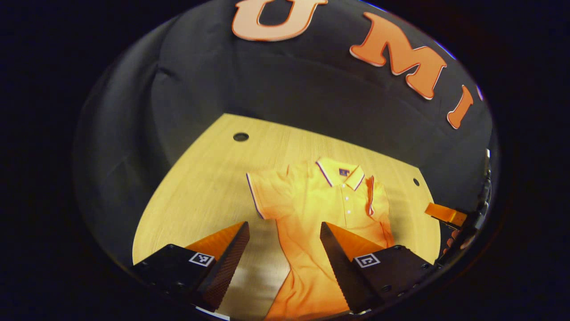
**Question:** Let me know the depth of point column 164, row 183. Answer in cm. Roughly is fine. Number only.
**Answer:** 29

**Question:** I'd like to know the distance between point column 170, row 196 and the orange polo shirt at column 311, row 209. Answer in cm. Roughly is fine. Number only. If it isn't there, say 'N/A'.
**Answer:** 36

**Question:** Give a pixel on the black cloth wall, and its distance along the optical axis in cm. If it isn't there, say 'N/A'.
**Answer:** column 289, row 89, 44cm

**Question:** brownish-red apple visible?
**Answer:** Nope

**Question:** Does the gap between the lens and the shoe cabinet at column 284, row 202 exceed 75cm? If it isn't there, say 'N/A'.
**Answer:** N/A

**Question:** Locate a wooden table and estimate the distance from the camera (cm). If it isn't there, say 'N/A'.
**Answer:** column 200, row 187, 31cm

